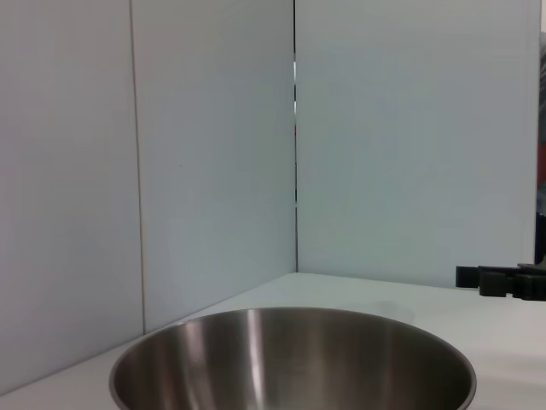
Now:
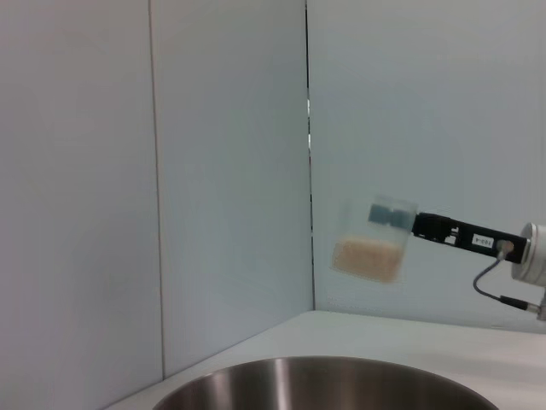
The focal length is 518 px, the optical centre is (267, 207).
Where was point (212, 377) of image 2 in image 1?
[184, 325]
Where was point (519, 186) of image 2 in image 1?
[501, 150]
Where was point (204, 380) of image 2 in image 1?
[176, 328]
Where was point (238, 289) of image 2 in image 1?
[220, 250]
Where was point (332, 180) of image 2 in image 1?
[317, 143]
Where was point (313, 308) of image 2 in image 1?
[296, 270]
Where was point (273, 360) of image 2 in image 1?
[245, 310]
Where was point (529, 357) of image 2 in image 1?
[503, 316]
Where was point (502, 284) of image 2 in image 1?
[481, 247]
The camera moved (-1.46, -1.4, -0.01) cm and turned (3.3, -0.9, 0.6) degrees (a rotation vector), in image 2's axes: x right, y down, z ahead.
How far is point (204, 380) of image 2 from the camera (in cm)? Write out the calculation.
In image 1: (176, 328)
Lens distortion: small
Corrected for the turn = (176, 328) rotated by (-3.3, 0.9, -0.6) degrees = (184, 360)
Parallax in x = 184 - 204 = -20 px
Pixels from centre = 184 - 267 = -83 px
Depth = (focal length × move right - pixels from centre × move ahead) / parallax = (518 × (-1.46) - (-83) × (-0.01)) / (-20) = (-756.28 - 0.83) / (-20) = -757.11 / (-20) = 37.9 cm
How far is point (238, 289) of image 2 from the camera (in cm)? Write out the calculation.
In image 1: (220, 250)
Lens distortion: small
Corrected for the turn = (220, 250) rotated by (-3.3, 0.9, -0.6) degrees = (229, 281)
Parallax in x = 229 - 238 = -9 px, too small to triangulate
Depth ≈ 77.0 cm
